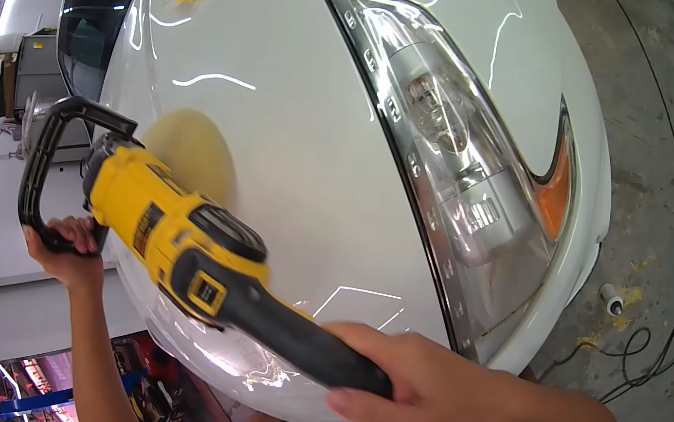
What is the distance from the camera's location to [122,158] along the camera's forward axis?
234 mm

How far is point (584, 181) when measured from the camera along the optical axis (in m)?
0.28

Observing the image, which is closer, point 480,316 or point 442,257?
point 442,257

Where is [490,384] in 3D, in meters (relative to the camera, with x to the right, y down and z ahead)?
(0.104, 0.115, 0.156)

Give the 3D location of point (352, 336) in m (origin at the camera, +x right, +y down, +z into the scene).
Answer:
(0.011, 0.085, 0.191)

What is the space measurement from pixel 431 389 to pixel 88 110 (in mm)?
371

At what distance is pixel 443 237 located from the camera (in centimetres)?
30.3

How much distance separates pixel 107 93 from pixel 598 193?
136.3 cm

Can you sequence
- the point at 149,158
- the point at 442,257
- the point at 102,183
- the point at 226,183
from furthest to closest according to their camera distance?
1. the point at 226,183
2. the point at 442,257
3. the point at 149,158
4. the point at 102,183

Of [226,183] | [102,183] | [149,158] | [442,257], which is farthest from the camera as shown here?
[226,183]

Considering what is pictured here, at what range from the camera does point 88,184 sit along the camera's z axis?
225 millimetres

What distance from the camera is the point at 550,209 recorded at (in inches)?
10.93

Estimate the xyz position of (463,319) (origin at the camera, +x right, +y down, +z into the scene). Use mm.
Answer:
(162, 135, 337)

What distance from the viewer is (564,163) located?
0.26 metres

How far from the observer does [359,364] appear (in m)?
0.18

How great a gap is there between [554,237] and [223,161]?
16.12 inches

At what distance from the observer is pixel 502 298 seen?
375 millimetres

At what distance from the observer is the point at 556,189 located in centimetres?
27.1

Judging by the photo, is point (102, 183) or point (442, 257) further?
point (442, 257)

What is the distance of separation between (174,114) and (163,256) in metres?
0.26

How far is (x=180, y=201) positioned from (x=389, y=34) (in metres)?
0.25

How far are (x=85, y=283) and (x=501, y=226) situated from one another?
1.551ft

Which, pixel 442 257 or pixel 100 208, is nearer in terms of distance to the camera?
pixel 100 208
